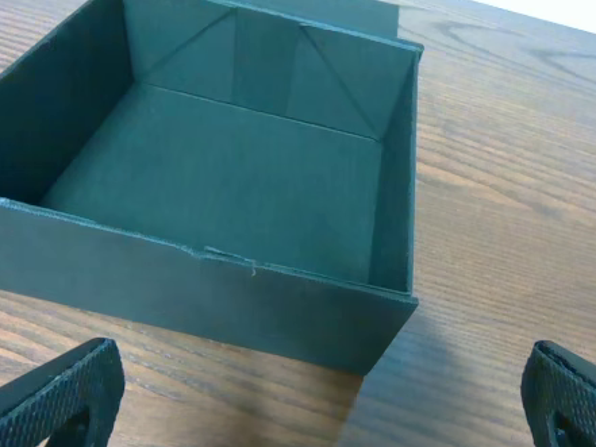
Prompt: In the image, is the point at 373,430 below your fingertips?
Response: yes

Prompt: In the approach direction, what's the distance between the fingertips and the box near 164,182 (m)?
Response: 0.181

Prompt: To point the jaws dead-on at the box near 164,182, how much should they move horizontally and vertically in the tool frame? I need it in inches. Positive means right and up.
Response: -3.8, -1.3

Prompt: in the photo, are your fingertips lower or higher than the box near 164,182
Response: lower

